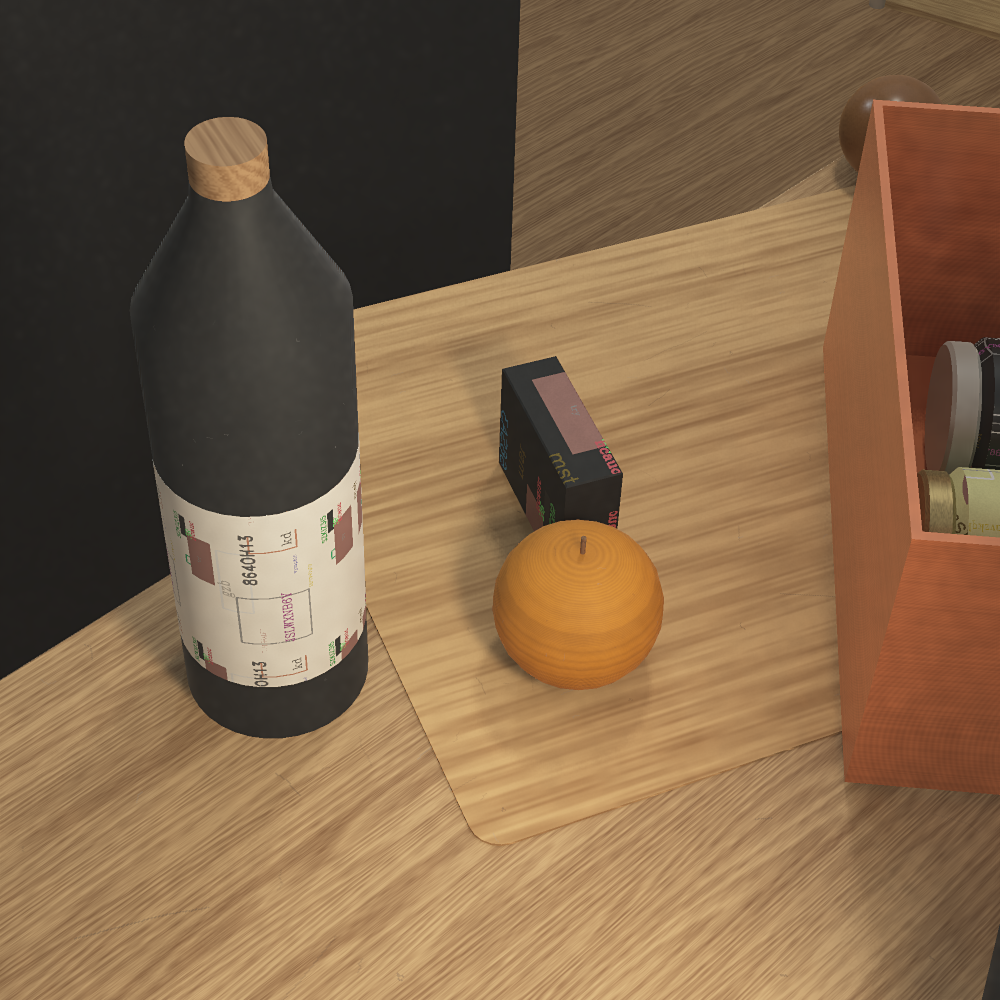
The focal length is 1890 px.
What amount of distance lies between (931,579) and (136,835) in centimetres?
36.9

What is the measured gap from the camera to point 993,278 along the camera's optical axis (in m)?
1.03

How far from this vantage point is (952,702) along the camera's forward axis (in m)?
0.83

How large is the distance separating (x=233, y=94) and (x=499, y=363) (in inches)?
13.86

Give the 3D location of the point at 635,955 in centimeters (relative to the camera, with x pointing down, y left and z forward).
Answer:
(19.7, -5.9, 81.7)

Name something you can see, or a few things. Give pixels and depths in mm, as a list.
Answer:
- box (554, 449): 924 mm

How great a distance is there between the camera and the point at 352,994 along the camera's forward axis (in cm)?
80.2

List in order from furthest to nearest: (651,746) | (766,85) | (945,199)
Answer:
(766,85) > (945,199) > (651,746)

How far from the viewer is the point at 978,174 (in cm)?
98.2

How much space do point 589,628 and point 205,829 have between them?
0.20 meters

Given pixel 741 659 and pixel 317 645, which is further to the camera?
pixel 741 659

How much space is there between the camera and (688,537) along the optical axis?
98.1cm

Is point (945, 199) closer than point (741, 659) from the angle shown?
No

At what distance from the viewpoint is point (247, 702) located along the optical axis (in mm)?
871

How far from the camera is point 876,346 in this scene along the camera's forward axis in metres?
0.89

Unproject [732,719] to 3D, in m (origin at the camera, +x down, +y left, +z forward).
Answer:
(0.105, -0.111, 0.903)

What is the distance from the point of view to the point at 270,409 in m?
0.73

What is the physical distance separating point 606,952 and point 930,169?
0.44 m
